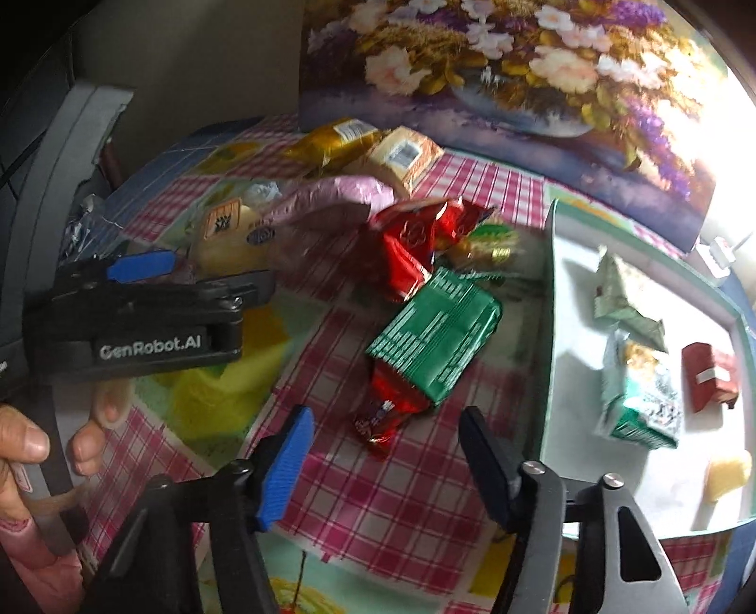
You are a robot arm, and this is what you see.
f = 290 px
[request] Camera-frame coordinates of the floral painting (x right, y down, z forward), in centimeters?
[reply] [11.5, -27.5, 23.6]
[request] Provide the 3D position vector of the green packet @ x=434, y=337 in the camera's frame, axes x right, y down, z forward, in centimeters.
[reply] [2.4, 0.3, 13.3]
